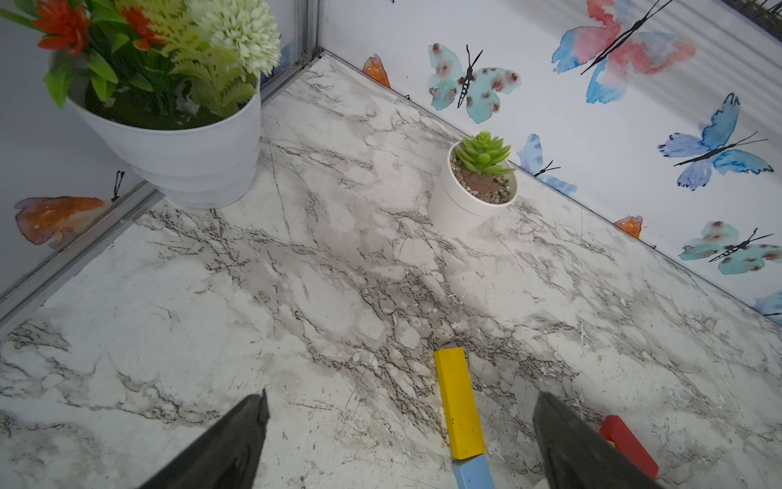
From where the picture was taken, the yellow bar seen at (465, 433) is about 26 cm away.
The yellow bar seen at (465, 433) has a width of 3 cm.
